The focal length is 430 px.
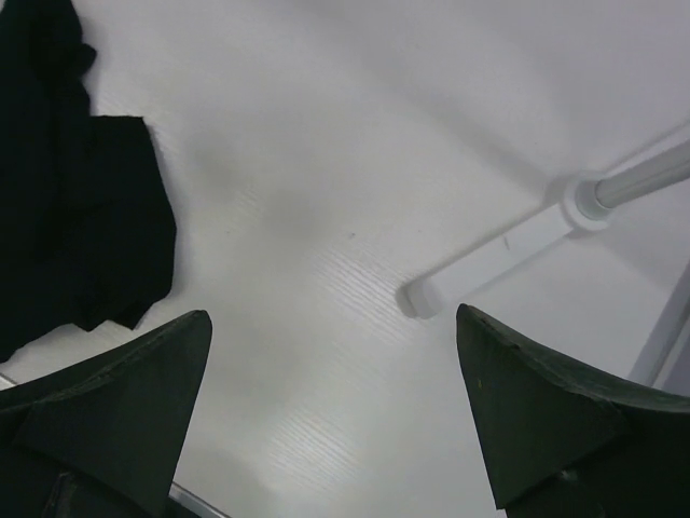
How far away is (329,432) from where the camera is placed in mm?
342

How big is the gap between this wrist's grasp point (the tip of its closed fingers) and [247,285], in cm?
20.7

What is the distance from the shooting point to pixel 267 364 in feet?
1.113

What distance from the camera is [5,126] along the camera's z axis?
282 millimetres

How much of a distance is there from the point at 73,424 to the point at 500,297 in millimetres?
350

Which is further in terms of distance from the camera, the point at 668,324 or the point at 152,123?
the point at 668,324

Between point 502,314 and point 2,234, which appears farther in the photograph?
point 502,314

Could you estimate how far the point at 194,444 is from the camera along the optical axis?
326 millimetres

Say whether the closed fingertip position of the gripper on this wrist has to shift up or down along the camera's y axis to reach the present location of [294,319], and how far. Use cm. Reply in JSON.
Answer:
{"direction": "down", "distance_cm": 2.7}

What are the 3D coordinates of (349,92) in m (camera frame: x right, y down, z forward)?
(0.002, -0.147, 0.368)

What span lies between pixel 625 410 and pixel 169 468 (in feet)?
0.358

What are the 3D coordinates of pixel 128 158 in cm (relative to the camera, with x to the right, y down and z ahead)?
(-16.7, -7.9, 32.3)

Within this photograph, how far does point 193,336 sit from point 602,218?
1.167ft

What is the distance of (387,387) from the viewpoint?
35.2cm

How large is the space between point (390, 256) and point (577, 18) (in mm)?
301

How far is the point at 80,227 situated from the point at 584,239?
0.422 metres

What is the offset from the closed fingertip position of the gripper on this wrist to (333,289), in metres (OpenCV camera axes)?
(-0.006, 0.003, 0.203)

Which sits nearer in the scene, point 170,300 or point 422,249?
point 170,300

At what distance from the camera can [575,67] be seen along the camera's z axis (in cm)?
40.4

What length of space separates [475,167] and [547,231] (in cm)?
8.3

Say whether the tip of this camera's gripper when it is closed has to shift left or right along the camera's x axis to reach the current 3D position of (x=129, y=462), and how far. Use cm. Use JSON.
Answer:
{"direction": "left", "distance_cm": 4.3}

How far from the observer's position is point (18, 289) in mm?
294

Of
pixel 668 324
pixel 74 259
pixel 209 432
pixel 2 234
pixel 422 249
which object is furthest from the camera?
pixel 668 324

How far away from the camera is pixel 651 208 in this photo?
0.404 m

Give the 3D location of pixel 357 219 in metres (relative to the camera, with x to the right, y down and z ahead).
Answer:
(0.009, -0.036, 0.360)

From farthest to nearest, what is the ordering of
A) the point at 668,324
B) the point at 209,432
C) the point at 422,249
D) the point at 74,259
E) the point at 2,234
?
the point at 668,324 > the point at 422,249 > the point at 209,432 > the point at 74,259 > the point at 2,234

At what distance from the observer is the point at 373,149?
0.367 metres
